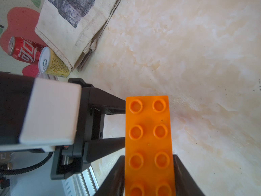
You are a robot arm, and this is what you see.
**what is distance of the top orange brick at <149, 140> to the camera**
The camera is 0.079 m from the top orange brick at <149, 140>.

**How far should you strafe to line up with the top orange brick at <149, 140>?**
About 0.001 m to the right.

